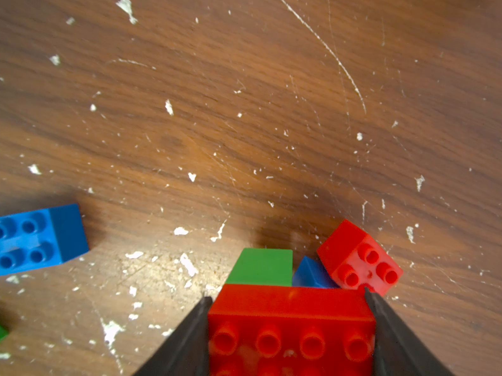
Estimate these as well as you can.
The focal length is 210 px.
The horizontal offset in the image from the tool tip to the small blue brick seen at column 312, row 276 is 1.7 cm to the right.
The side offset from the fingertips to the green square brick seen at column 264, row 266 works out to 1.1 cm to the left.
In the gripper's forward direction, the gap from the tips to the small blue brick seen at column 312, row 276 measures 2.9 cm.
The fingertips would draw level with the green square brick seen at column 264, row 266 after a forward move of 2.2 cm.
